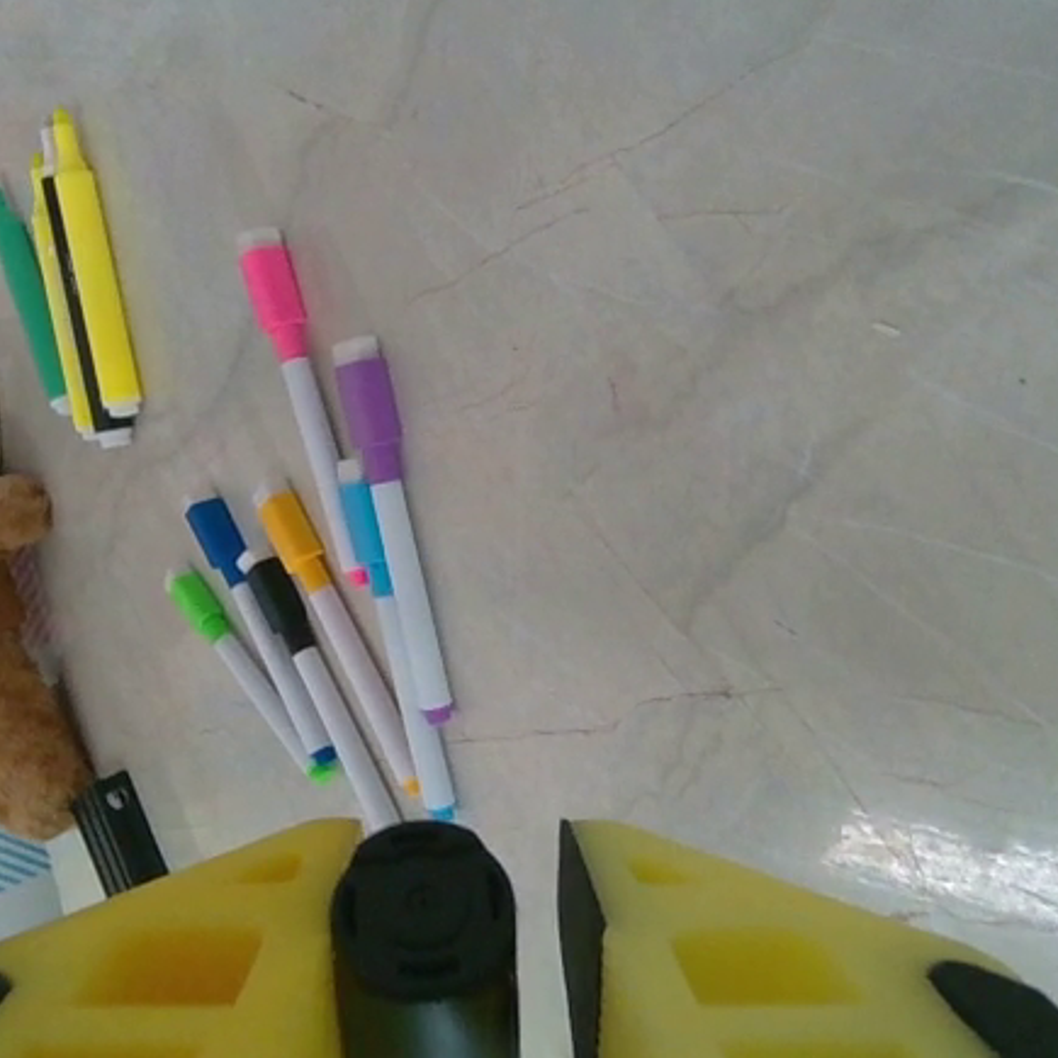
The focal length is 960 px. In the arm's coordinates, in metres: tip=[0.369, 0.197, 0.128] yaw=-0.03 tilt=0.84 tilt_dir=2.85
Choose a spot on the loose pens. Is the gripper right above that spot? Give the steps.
Loose pens: at (322, 614)
Spot straight below the gripper: (945, 583)
Error right in the image: about -0.188 m
Error up in the image: about -0.058 m
Image right, in the arm's axes = (cos(yaw), sin(yaw)) = (cos(-0.03), sin(-0.03)) = (1.000, -0.030)
Image up, in the arm's axes = (-sin(yaw), cos(yaw)) = (0.030, 1.000)
Move = error right * image right + error up * image up = -0.188 * (1.000, -0.030) + (-0.058) * (0.030, 1.000) = (-0.190, -0.052) m
Target = tip + move = (0.369, 0.197) + (-0.190, -0.052) = (0.179, 0.145) m
Distance to move = sqrt((-0.190)^2 + (-0.052)^2) = 0.197 m
Lined up (within 0.02 m)? 0.197 >= 0.02, so no
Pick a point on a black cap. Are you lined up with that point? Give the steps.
Black cap: at (421, 905)
Spot straight below the gripper: (945, 583)
Error right in the image: about 0.010 m, after correcting for the viewing angle (in raw pixels, the point is left of the landing spot)
Error up in the image: about 0.008 m, after correcting for the viewing angle (in raw pixels, the point is below the landing spot)
Image right, in the arm's axes = (cos(yaw), sin(yaw)) = (cos(-0.03), sin(-0.03)) = (1.000, -0.030)
Image up, in the arm's axes = (-sin(yaw), cos(yaw)) = (0.030, 1.000)
Move = error right * image right + error up * image up = 0.010 * (1.000, -0.030) + 0.008 * (0.030, 1.000) = (0.010, 0.008) m
Target = tip + move = (0.369, 0.197) + (0.010, 0.008) = (0.379, 0.205) m
Distance to move = sqrt(0.010^2 + 0.008^2) = 0.013 m
Lined up (within 0.02 m)? 0.013 < 0.02, so yes
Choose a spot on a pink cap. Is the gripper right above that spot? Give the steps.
Pink cap: at (273, 297)
Spot straight below the gripper: (945, 583)
Error right in the image: about -0.195 m
Error up in the image: about 0.044 m
Image right, in the arm's axes = (cos(yaw), sin(yaw)) = (cos(-0.03), sin(-0.03)) = (1.000, -0.030)
Image up, in the arm's axes = (-sin(yaw), cos(yaw)) = (0.030, 1.000)
Move = error right * image right + error up * image up = -0.195 * (1.000, -0.030) + 0.044 * (0.030, 1.000) = (-0.194, 0.050) m
Target = tip + move = (0.369, 0.197) + (-0.194, 0.050) = (0.175, 0.247) m
Distance to move = sqrt((-0.194)^2 + 0.050^2) = 0.200 m
Lined up (within 0.02 m)? 0.200 >= 0.02, so no
